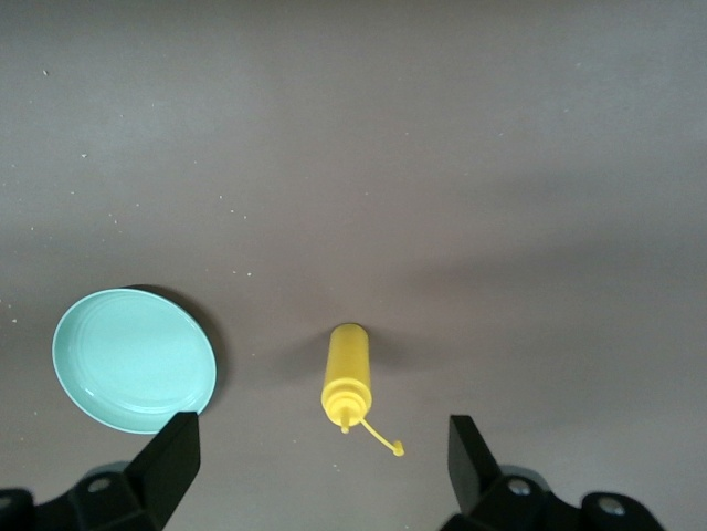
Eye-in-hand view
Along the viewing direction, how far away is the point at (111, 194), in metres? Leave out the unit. 0.485
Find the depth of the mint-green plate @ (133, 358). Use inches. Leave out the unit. 21.2
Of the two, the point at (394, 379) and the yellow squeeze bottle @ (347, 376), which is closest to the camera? yellow squeeze bottle @ (347, 376)
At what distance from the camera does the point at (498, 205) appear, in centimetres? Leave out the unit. 48.4
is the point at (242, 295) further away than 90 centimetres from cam no
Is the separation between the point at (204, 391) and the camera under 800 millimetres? yes
